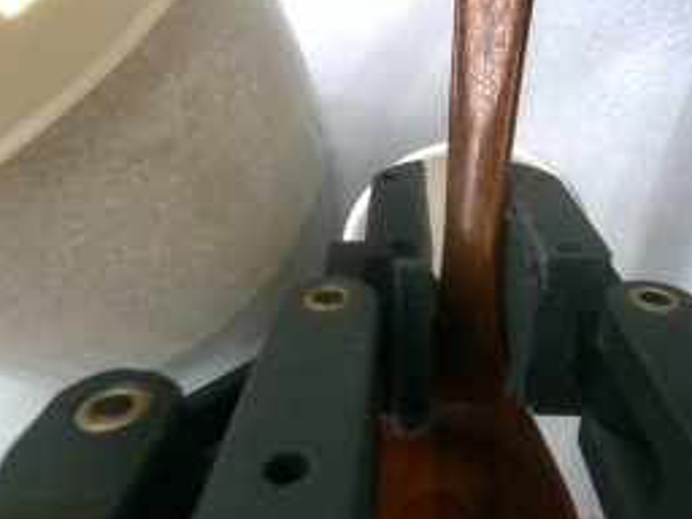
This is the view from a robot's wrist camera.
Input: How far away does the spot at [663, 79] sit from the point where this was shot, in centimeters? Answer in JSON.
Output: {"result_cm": 22.6}
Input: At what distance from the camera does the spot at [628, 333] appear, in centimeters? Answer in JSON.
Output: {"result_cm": 6.7}
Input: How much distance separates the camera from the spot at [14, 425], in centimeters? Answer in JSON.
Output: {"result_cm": 24.0}
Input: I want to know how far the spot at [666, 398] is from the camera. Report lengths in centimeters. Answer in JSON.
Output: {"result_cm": 5.6}
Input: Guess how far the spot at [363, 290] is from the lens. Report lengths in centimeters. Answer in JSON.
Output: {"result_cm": 8.1}
